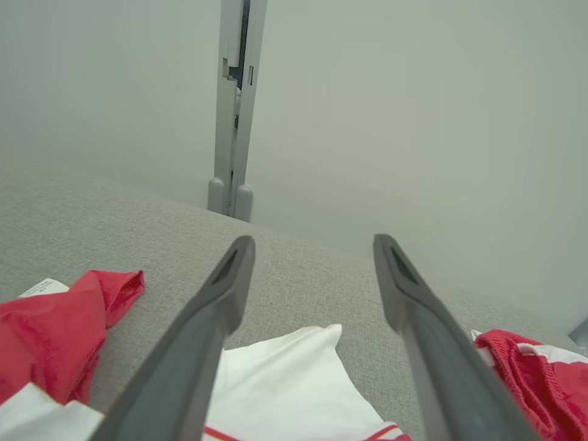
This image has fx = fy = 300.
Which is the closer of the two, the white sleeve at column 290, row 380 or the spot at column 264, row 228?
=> the white sleeve at column 290, row 380
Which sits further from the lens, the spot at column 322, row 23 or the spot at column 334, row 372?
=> the spot at column 322, row 23
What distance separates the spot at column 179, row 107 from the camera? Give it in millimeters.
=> roughly 654 mm
